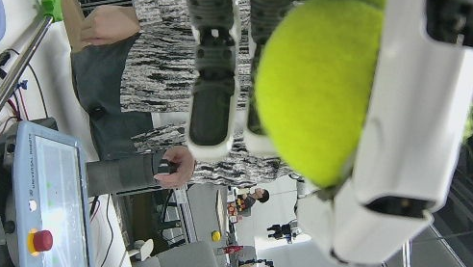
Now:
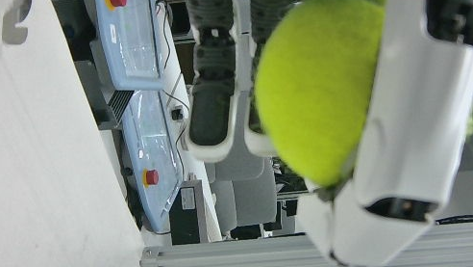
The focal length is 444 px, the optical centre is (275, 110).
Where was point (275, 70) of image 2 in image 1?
moved
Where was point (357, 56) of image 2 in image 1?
moved
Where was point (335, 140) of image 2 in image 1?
moved
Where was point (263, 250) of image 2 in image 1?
out of view
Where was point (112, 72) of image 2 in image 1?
out of view
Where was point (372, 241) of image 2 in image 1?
on the gripper
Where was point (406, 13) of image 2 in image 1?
on the gripper
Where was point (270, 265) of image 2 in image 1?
out of view
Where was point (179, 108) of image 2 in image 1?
out of view
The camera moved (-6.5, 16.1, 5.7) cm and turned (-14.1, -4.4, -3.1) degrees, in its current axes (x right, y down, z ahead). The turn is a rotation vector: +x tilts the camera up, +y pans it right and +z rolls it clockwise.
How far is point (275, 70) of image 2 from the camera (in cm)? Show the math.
Match in image 1: it moved, so can't triangulate
Depth by eye: about 11.0 cm
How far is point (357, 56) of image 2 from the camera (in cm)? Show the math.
Match in image 1: it moved, so can't triangulate
Depth by eye: about 10.2 cm
